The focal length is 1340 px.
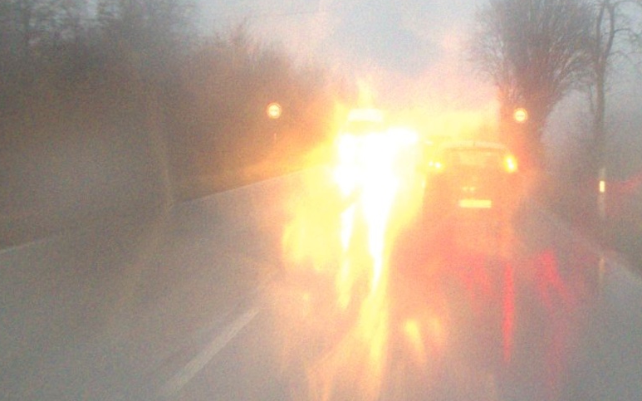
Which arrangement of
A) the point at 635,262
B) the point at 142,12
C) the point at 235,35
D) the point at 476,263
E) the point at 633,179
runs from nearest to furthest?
the point at 635,262
the point at 476,263
the point at 633,179
the point at 142,12
the point at 235,35

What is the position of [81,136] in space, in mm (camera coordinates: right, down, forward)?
(-4328, -1121, 25077)

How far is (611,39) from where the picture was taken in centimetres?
4356

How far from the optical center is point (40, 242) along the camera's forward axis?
1899 centimetres

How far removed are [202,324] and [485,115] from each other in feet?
152

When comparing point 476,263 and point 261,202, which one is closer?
point 476,263

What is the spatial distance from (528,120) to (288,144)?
33.9 feet

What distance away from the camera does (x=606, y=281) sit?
79.1 ft

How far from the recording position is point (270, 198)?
57.8 meters

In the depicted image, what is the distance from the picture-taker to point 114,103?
4524 centimetres

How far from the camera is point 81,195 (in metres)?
25.0

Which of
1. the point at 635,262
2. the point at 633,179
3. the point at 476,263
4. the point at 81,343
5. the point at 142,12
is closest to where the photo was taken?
the point at 81,343

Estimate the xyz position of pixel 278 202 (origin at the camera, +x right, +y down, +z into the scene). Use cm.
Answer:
(-178, 8, 5779)

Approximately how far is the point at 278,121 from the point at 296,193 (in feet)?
9.93

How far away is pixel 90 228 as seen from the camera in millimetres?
21695

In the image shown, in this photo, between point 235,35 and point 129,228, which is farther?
point 235,35

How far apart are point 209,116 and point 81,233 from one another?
121 ft

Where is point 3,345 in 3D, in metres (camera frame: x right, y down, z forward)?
(-2.30, 1.00, 10.21)

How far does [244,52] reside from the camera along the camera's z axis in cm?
5764

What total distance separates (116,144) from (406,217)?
6887 mm

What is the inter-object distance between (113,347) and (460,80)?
157ft

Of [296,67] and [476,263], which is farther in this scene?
[296,67]

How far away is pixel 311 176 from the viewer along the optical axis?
57821 millimetres
